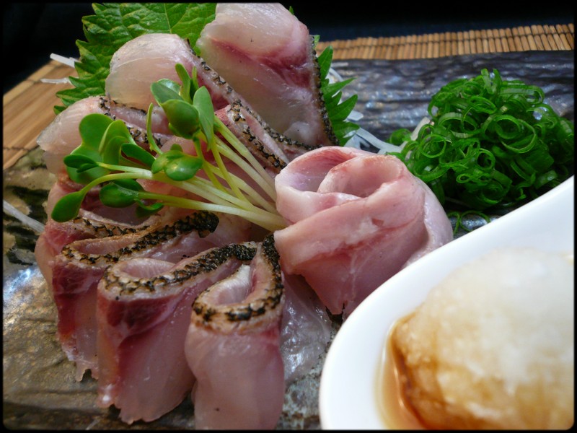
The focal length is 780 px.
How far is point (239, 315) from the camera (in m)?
0.15
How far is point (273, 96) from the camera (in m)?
0.20
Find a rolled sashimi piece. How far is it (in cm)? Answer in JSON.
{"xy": [109, 252], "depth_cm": 17.5}
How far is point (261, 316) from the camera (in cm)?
15.0
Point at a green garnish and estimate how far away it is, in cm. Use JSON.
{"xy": [172, 164], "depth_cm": 16.6}
